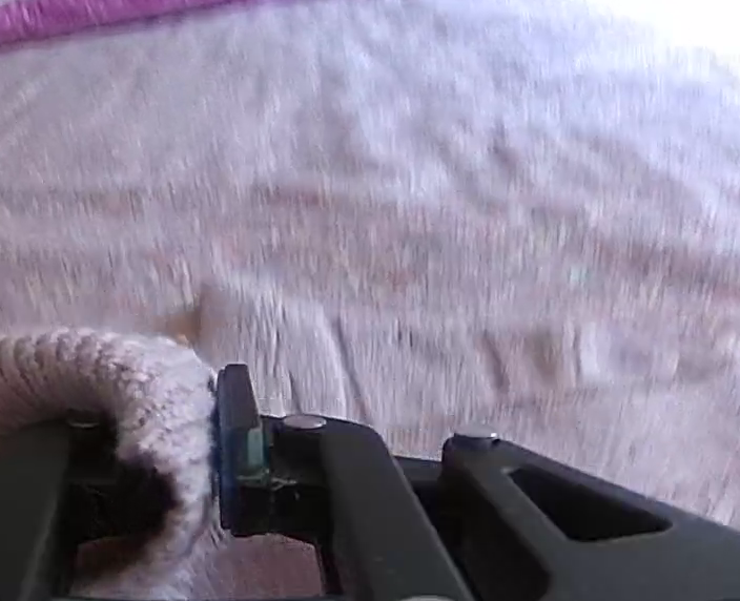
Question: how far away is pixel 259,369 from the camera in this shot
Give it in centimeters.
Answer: From where the picture was taken, pixel 259,369 is about 26.5 cm away.

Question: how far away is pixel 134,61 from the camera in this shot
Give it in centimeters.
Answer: From where the picture was taken, pixel 134,61 is about 79.5 cm away.

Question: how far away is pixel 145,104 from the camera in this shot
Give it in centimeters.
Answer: From where the picture was taken, pixel 145,104 is about 63.3 cm away.

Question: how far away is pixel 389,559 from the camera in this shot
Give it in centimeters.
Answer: From where the picture was taken, pixel 389,559 is about 7.1 cm away.

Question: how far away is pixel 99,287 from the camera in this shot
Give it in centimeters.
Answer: From where the picture was taken, pixel 99,287 is about 33.4 cm away.

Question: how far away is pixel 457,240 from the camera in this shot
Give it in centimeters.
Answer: From where the picture was taken, pixel 457,240 is about 35.8 cm away.

